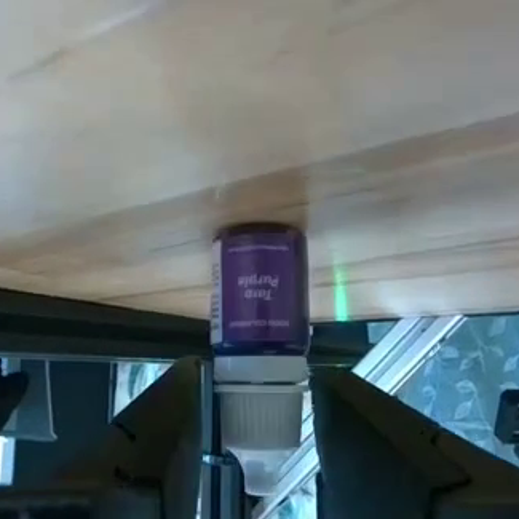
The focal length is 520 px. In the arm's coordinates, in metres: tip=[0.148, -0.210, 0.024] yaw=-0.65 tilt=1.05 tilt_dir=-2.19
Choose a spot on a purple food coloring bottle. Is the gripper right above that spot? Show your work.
Purple food coloring bottle: pixel (259, 288)
Where the gripper would land: (255, 256)
Offset right in the image ≈ -0.002 m
Offset up in the image ≈ 0.020 m (as if seen from straight overhead; perspective puts the point's pixel below the landing spot)
Image right, in the arm's axes = (cos(yaw), sin(yaw)) = (cos(-0.65), sin(-0.65)) = (0.796, -0.605)
Image up, in the arm's axes = (-sin(yaw), cos(yaw)) = (0.605, 0.796)
Move = offset right × image right + offset up × image up = -0.002 × (0.796, -0.605) + 0.020 × (0.605, 0.796) = (0.011, 0.017) m
Goal = tip + move = (0.148, -0.210) + (0.011, 0.017) = (0.159, -0.193) m
Length of the move = √(0.011² + 0.017²) = 0.02025 m
Lined up (within 0.02 m)? 0.02025 ≥ 0.02, so no
